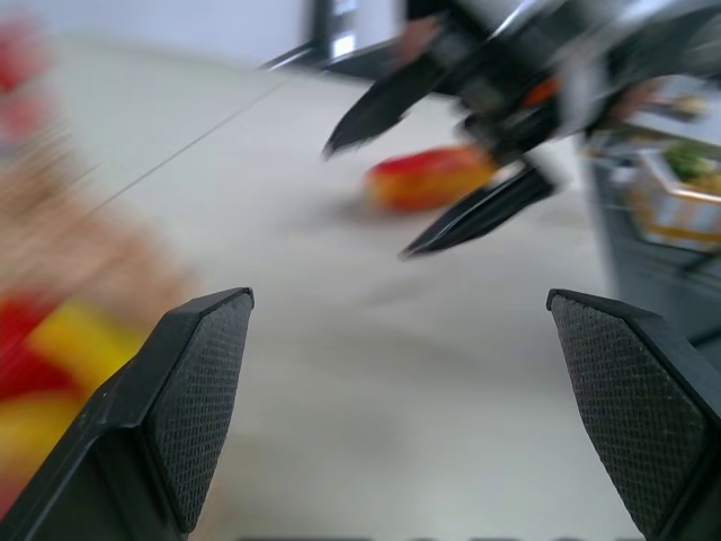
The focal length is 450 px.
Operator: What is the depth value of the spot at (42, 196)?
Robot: I'd say 15.6 cm.
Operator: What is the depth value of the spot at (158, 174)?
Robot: I'd say 38.1 cm.
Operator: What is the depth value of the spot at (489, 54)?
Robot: I'd say 19.2 cm.
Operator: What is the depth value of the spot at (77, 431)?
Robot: I'd say 5.7 cm.
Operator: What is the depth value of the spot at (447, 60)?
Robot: I'd say 20.2 cm.
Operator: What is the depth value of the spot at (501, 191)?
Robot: I'd say 22.7 cm.
